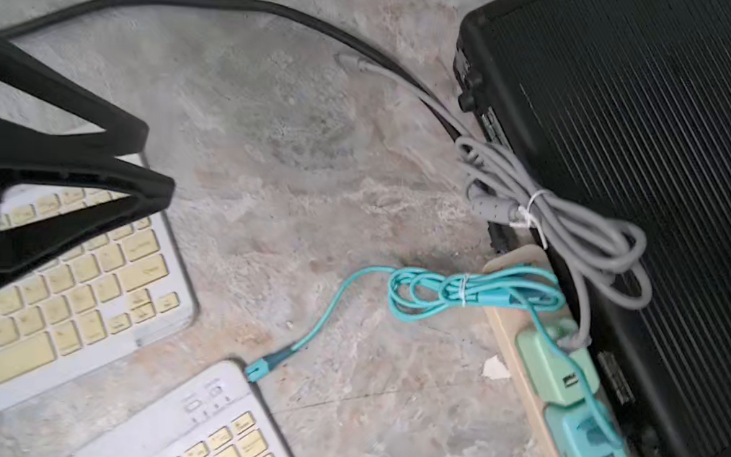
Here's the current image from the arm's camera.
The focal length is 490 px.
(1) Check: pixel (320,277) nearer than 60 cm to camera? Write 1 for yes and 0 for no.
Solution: 1
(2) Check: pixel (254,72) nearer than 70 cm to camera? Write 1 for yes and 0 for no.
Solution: 1
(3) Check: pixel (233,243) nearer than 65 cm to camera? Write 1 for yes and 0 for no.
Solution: 1
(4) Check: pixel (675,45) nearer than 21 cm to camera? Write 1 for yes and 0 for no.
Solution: 0
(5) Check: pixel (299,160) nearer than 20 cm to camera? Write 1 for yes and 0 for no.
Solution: 0
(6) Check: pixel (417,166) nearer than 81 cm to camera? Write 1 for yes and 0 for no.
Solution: 1
